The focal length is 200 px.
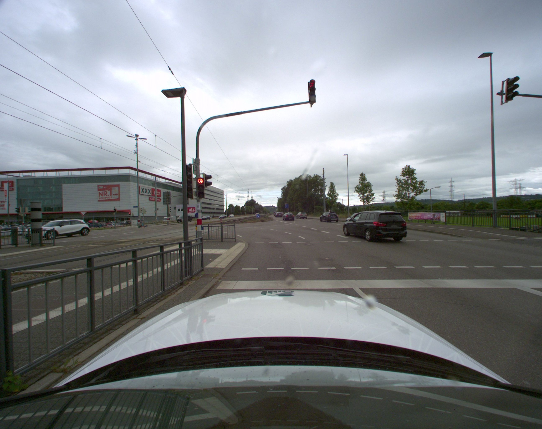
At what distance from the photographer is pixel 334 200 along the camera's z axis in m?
47.1

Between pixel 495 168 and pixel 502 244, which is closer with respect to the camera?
pixel 502 244

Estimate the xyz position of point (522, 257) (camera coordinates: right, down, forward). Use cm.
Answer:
(803, 140, 658)

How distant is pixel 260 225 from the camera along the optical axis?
25.9m

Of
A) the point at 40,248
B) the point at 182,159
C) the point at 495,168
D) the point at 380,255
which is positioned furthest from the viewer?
the point at 495,168

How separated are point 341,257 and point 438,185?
27946mm

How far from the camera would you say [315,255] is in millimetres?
7354

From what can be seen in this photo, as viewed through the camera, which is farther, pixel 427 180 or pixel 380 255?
pixel 427 180

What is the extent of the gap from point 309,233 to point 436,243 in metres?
7.23

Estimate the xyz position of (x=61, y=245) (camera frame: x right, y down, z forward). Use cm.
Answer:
(-1206, 179, 1145)

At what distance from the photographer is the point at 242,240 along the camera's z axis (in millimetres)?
11292

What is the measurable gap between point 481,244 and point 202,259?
11.9m

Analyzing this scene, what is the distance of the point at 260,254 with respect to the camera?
25.2 feet

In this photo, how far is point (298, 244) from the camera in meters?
9.85

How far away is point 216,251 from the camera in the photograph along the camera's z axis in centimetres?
839

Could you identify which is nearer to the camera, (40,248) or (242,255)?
(242,255)

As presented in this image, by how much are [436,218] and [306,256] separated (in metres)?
18.7

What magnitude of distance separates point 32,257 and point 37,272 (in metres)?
4.04

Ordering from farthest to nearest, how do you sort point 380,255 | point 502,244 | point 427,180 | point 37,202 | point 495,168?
point 427,180 > point 495,168 > point 37,202 > point 502,244 > point 380,255

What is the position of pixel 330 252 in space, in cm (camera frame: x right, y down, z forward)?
(217, 150, 783)

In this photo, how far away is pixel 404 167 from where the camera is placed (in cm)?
2470

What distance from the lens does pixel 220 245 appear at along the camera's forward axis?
32.6 feet

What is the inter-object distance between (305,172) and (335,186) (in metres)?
26.2
